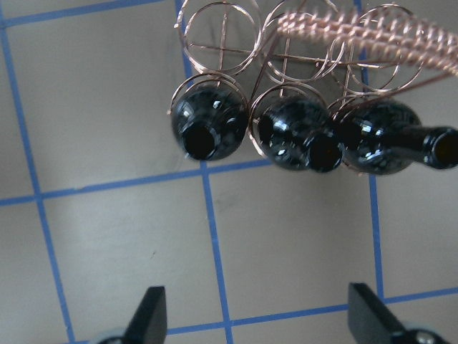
In the wrist camera's image, what's the vertical gap between the bottle at (383,136) and the gripper's pointing direction, in centimetres? Return JSON. Count down as positive. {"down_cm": -7.4}
am i left of the bottle at (383,136)
Return JSON. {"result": true}
How far ahead of the fingertips is the bottle at (383,136), measured along the gripper's pointing direction, in centimetres? Return JSON. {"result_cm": 13.9}
